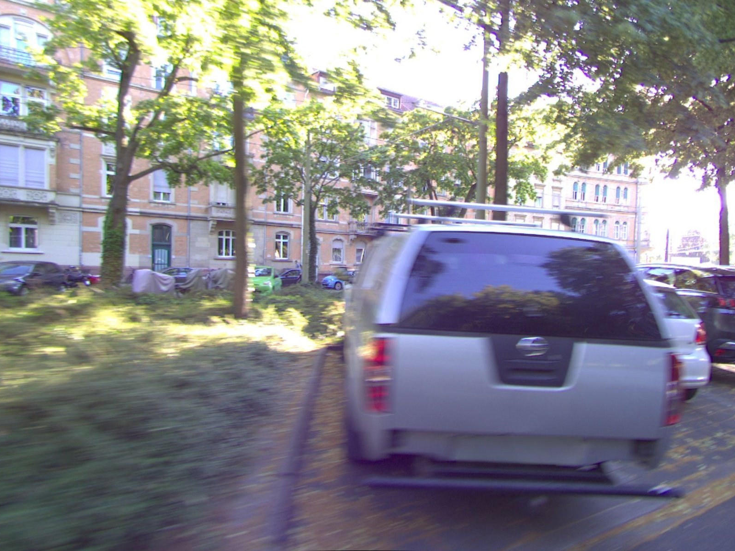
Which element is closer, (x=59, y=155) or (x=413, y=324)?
(x=413, y=324)

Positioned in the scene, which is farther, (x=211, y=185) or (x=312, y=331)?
(x=211, y=185)

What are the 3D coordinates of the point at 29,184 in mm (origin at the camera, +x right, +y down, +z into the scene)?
(-20032, -5169, 26681)

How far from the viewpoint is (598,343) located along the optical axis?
2.41 metres

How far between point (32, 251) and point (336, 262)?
21595 millimetres

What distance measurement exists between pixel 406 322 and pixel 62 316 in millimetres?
6150

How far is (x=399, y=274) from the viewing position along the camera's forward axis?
241cm

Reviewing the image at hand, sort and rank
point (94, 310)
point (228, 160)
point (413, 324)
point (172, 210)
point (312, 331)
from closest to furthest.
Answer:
1. point (413, 324)
2. point (94, 310)
3. point (228, 160)
4. point (312, 331)
5. point (172, 210)

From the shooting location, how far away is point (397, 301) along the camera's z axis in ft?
7.66

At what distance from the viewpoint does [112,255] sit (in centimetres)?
1785

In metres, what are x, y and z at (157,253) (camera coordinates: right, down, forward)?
(-14.91, -1.53, 32.09)

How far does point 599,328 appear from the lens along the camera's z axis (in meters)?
2.40

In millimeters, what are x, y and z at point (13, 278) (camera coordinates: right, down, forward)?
(-11969, 93, 15223)

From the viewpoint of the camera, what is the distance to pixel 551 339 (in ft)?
7.77

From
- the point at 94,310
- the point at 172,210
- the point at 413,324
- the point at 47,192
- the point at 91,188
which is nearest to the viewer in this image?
the point at 413,324

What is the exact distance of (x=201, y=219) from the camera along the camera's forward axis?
109 feet

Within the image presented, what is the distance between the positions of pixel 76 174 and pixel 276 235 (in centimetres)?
1627

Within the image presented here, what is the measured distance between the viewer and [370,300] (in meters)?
2.57

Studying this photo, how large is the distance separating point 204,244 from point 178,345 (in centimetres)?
3028

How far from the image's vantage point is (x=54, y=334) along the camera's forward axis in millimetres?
5549

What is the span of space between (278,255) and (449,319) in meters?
35.5

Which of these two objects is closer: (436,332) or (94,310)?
(436,332)

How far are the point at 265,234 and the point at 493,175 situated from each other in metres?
28.2
